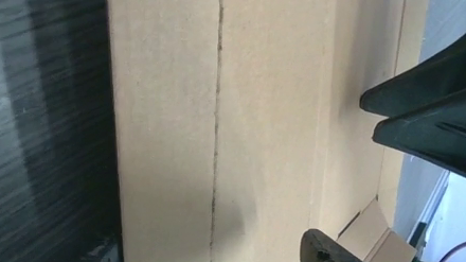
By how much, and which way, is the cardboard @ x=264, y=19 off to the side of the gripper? Right by 19 mm
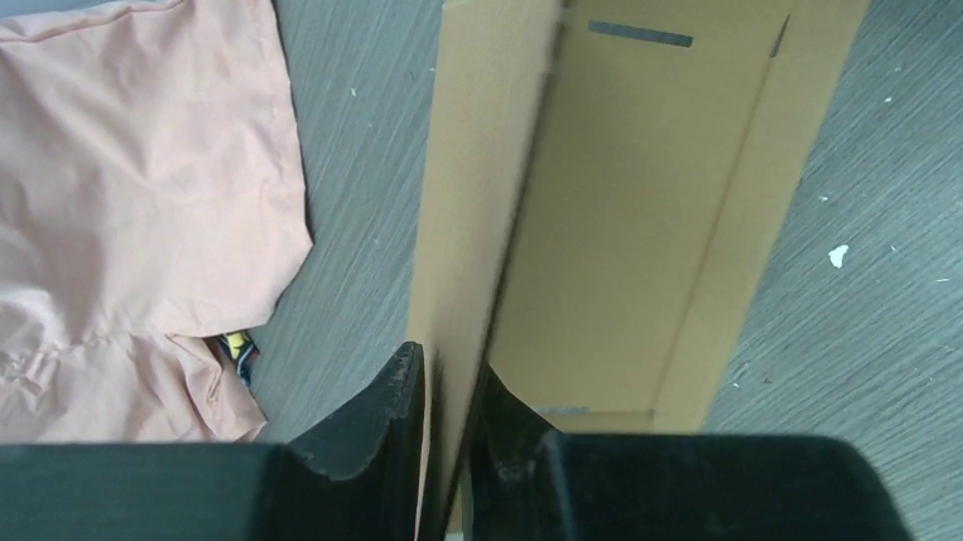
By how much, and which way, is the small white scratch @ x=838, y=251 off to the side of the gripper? Right by 183 mm
